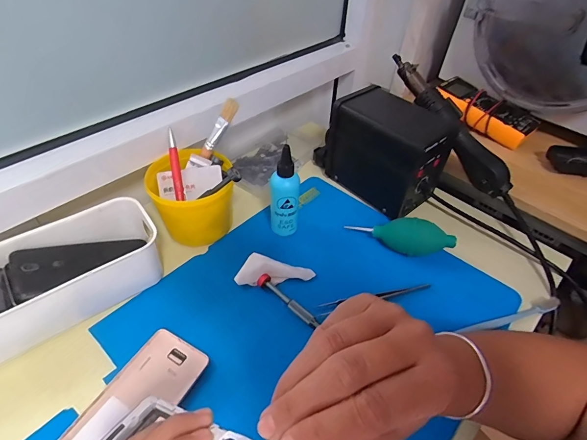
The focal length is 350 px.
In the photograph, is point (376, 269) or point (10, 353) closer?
point (10, 353)

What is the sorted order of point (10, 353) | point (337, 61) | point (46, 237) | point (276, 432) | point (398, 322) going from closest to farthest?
1. point (276, 432)
2. point (398, 322)
3. point (10, 353)
4. point (46, 237)
5. point (337, 61)

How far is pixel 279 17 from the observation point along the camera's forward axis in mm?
757

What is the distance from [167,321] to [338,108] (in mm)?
364

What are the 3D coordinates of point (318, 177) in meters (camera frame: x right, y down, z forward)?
(0.042, -0.073, 0.602)

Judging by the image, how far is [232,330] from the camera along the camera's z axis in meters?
0.39

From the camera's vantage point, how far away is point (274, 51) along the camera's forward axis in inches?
32.22

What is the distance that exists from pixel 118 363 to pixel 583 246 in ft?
1.98

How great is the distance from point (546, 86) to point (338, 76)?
0.35 meters

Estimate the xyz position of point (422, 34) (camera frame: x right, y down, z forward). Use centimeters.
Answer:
(22.6, -32.6, 62.3)

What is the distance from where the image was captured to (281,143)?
0.66m

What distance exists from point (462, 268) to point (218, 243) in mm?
330

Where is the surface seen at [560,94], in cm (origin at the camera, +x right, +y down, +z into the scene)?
(43.2, -20.3, 57.3)

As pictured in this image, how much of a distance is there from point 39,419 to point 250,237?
0.29 metres

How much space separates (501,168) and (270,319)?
37.4cm

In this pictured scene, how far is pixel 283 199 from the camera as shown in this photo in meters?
0.45

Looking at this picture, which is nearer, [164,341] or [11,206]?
[164,341]

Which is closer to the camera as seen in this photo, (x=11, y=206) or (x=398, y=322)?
(x=398, y=322)

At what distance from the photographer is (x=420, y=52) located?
2.179 ft

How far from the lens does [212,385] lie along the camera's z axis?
0.35 metres

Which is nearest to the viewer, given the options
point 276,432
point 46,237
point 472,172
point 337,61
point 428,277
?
point 276,432

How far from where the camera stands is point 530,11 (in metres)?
0.56

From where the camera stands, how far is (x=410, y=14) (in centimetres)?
60.4
